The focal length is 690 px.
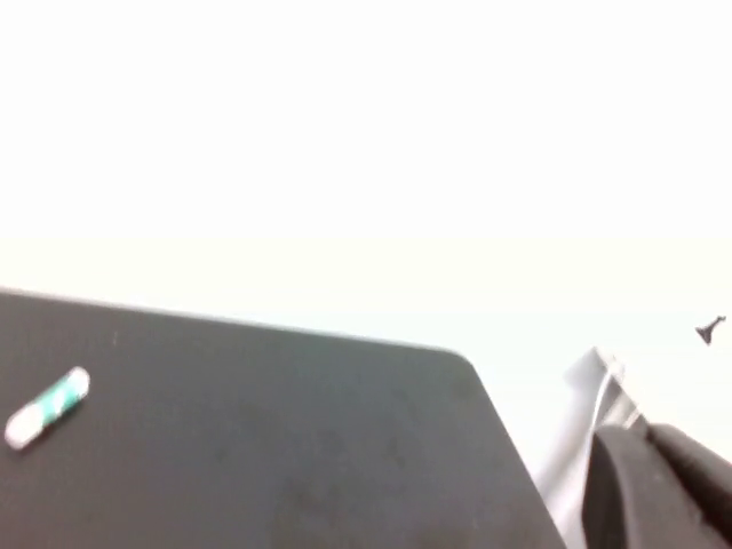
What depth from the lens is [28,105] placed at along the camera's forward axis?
0.618 m

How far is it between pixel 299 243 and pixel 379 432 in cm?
21.8

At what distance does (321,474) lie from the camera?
64.6 centimetres

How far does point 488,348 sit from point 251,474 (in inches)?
15.18

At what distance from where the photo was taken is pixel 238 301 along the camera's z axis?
773mm

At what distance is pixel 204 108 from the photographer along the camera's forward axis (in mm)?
646

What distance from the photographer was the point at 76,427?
0.601 metres

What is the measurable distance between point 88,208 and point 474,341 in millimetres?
478

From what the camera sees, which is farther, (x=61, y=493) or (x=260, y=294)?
(x=260, y=294)

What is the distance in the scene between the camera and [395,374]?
80.4 cm

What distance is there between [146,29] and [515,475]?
0.562 m

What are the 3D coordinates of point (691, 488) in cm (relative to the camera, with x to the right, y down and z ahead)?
(4.5, 2.8, 9.3)

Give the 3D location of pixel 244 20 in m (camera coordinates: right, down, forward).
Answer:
(-0.100, -0.233, 0.616)

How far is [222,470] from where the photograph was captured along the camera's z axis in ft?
2.011

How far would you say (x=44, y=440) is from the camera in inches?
22.83

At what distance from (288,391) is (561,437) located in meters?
0.476

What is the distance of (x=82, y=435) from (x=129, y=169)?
25.0 centimetres

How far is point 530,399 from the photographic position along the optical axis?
3.128 ft

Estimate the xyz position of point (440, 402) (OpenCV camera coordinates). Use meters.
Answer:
(0.096, 0.136, 0.789)

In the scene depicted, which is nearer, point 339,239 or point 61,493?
point 61,493

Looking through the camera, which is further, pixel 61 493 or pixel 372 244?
pixel 372 244
